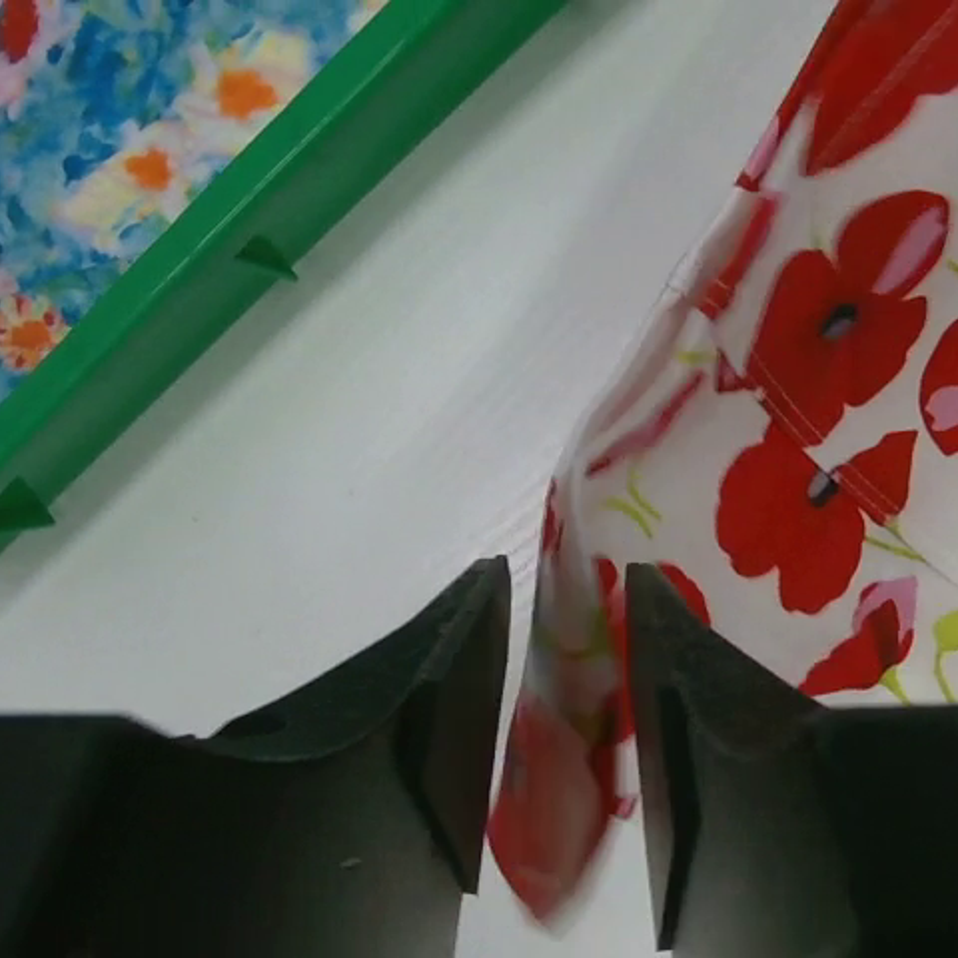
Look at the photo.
Question: How far must I push the gripper forward so the fingertips line up with the tray @ [78, 344]? Tell me briefly.
Answer: 7.2 centimeters in the pointing direction.

Question: Which way should I jog the tool to line it up with the tray @ [78, 344], left or right? Tell me briefly.
Answer: From what I can see, left.

